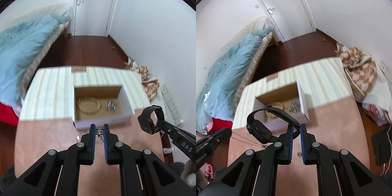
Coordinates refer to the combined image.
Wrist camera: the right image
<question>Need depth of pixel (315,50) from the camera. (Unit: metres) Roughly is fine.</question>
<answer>I'd estimate 1.34 m.</answer>
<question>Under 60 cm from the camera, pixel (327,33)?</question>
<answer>nope</answer>
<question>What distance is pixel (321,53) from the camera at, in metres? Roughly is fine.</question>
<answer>Looks like 1.23 m.</answer>
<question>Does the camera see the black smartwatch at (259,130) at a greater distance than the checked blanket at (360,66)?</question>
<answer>nope</answer>
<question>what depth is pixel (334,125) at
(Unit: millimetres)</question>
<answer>I'd estimate 241 mm.</answer>
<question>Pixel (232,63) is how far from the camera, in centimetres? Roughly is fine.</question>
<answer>Pixel (232,63) sits about 68 cm away.</answer>
